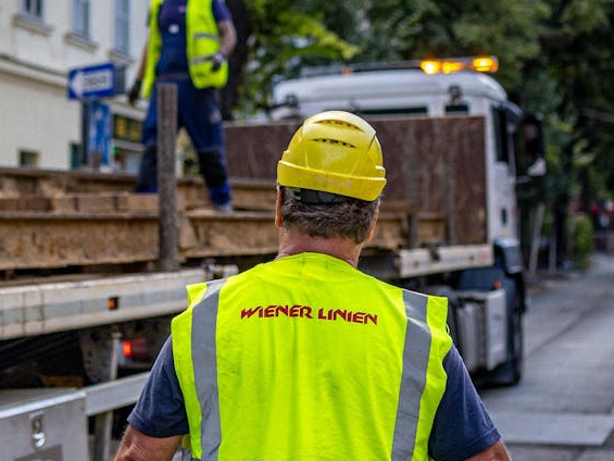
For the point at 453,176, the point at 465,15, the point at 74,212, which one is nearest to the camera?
the point at 74,212

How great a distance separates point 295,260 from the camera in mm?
3053

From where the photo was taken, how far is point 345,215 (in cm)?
309

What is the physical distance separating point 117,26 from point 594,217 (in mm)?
52780

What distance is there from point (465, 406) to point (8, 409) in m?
2.93

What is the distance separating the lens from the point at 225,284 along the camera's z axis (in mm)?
3093

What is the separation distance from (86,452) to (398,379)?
3.47 metres

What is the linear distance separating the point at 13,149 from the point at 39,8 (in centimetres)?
239

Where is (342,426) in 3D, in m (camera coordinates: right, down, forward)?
(0.06, 0.36, 2.90)

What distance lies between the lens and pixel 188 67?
905 centimetres

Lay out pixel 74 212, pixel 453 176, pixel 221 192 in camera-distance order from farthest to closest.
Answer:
pixel 453 176 > pixel 221 192 > pixel 74 212

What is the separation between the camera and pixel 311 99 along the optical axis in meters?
14.6

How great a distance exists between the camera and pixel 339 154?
121 inches

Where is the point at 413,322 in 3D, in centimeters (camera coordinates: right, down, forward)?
(20, 17, 298)

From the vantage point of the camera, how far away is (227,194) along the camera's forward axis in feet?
30.2

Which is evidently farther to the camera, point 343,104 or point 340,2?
point 340,2

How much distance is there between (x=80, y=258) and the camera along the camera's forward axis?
21.2ft

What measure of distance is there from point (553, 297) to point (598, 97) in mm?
7248

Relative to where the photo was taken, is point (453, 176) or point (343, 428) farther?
point (453, 176)

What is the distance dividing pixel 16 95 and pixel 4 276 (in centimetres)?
1767

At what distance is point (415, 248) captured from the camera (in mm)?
12244

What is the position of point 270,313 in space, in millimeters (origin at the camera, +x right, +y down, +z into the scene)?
(-69, 154, 2941)
